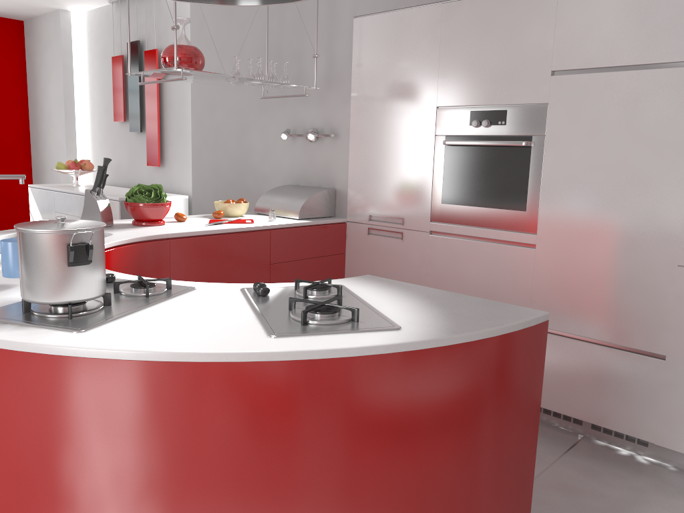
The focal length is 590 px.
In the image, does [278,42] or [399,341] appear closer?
[399,341]

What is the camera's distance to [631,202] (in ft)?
8.11

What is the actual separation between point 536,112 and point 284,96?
4.82 feet

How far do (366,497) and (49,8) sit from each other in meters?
6.26

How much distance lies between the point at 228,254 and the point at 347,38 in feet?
4.80

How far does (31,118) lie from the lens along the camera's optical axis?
263 inches

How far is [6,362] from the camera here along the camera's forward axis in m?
1.17

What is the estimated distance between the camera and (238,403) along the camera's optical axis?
45.4 inches

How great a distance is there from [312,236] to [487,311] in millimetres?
1972

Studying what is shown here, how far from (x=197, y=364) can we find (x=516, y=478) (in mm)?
893

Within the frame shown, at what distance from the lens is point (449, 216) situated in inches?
121

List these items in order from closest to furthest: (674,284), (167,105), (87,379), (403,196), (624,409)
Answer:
(87,379) → (674,284) → (624,409) → (403,196) → (167,105)

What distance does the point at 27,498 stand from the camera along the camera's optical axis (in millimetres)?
1213

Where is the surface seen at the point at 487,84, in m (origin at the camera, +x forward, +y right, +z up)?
(2.86, 0.70, 0.83)

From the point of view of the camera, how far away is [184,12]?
15.9 ft

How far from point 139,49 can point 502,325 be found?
4.90 metres

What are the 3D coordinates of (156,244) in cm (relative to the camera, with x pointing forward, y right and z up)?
(265, -83, 6)

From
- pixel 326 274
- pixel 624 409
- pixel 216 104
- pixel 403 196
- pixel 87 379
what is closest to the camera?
pixel 87 379

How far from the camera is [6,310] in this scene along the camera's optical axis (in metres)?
1.35

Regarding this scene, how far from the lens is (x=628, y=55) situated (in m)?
2.42

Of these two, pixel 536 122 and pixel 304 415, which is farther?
pixel 536 122

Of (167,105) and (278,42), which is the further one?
(167,105)

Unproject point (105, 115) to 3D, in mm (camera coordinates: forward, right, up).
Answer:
(5933, -2372, 1408)
